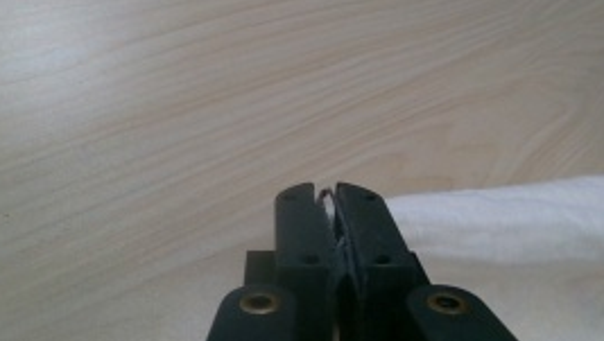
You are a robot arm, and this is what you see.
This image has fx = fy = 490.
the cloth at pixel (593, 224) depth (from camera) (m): 0.212
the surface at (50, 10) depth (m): 0.210
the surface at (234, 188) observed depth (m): 0.174
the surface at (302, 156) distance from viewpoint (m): 0.194
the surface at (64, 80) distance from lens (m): 0.185
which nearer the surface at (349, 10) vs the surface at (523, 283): surface at (523, 283)
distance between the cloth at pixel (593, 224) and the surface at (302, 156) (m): 0.128
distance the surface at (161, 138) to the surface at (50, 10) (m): 0.088
